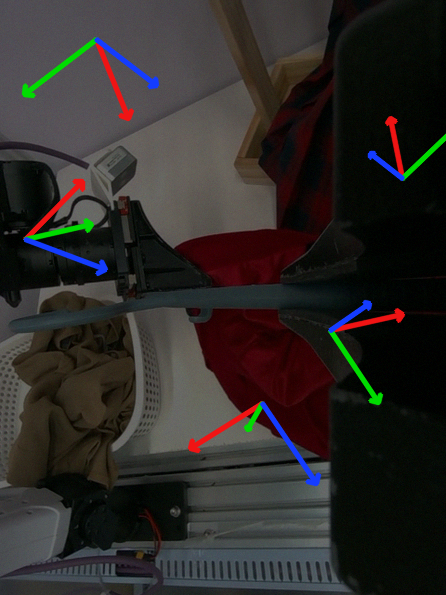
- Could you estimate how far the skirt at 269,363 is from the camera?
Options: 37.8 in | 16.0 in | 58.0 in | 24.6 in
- 16.0 in
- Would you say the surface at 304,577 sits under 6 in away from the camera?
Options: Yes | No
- No
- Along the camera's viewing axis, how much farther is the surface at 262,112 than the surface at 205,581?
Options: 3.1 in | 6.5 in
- 6.5 in
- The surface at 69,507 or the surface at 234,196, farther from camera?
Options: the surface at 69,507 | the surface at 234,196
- the surface at 234,196
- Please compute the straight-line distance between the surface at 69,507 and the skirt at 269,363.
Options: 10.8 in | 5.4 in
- 10.8 in
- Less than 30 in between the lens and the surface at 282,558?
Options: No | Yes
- Yes
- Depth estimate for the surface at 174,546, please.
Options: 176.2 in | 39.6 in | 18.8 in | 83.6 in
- 18.8 in
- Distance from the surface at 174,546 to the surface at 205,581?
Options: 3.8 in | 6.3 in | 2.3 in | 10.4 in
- 2.3 in
